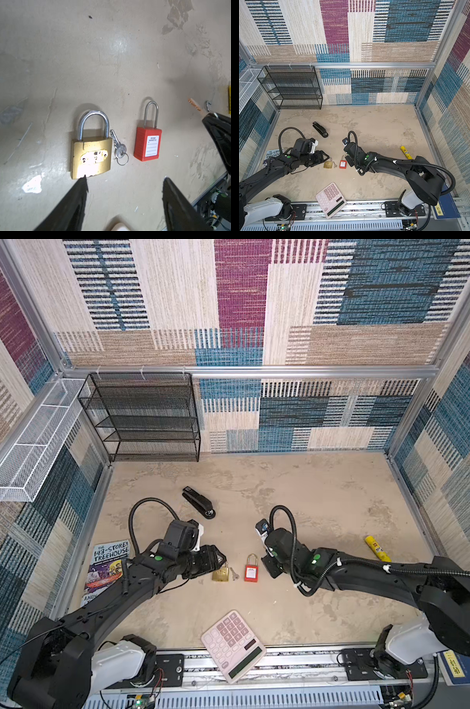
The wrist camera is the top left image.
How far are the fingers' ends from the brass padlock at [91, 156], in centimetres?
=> 6.4 centimetres
